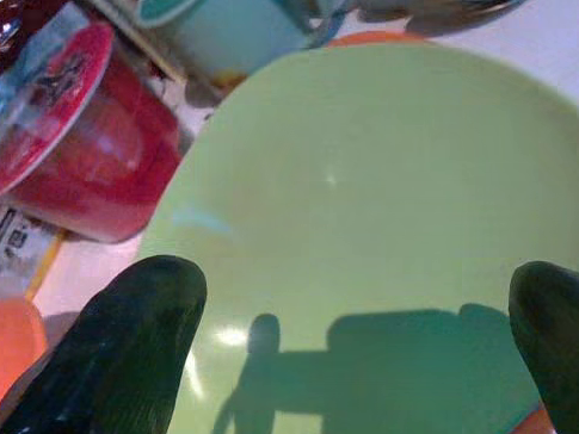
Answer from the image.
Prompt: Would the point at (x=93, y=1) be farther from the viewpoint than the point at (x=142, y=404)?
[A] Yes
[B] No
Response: A

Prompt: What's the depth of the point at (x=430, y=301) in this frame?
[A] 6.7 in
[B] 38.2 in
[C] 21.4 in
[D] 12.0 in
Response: A

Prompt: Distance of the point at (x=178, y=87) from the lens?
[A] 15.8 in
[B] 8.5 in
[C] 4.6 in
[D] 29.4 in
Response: A

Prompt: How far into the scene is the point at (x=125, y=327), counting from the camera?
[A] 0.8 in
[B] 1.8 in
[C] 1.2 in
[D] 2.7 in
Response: D

